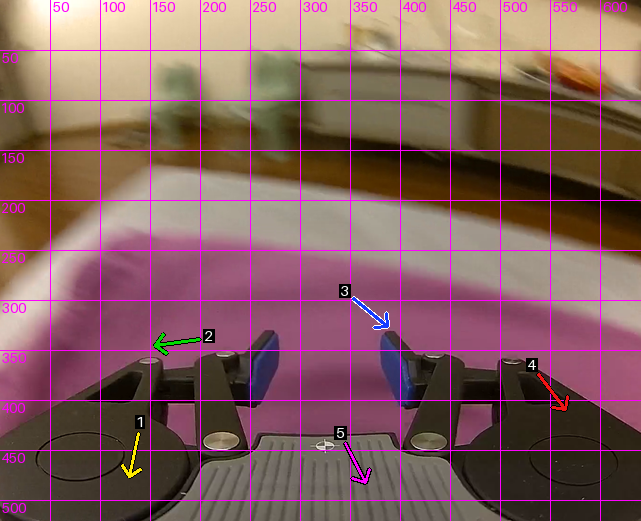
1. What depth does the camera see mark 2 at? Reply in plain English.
About 12.2 in from the camera.
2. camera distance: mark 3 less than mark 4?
no
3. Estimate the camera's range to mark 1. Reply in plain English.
It's about 1.8 in away.
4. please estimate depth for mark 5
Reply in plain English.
I'd say 1.9 in.
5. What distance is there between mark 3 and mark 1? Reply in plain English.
Looks like 10.8 in.
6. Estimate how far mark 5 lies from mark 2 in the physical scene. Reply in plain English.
About 12.4 in, straight-line.
